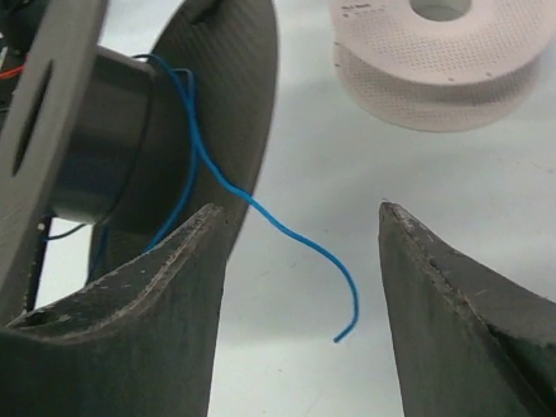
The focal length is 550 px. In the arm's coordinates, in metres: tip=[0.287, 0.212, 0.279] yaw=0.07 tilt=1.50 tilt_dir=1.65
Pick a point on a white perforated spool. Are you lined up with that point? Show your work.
White perforated spool: at (446, 1)
Where the gripper would land if it went straight down: (327, 406)
Error right in the picture ≈ 0.119 m
Error up in the picture ≈ 0.337 m
Picture right, in the arm's axes = (cos(yaw), sin(yaw)) = (cos(0.07), sin(0.07)) = (0.998, 0.070)
Picture up, in the arm's axes = (-sin(yaw), cos(yaw)) = (-0.070, 0.998)
Move = error right × picture right + error up × picture up = 0.119 × (0.998, 0.070) + 0.337 × (-0.070, 0.998) = (0.095, 0.345) m
Goal = tip + move = (0.287, 0.212) + (0.095, 0.345) = (0.382, 0.557) m
Length of the move = √(0.095² + 0.345²) = 0.358 m
Lined up (within 0.02 m)? 0.358 ≥ 0.02, so no
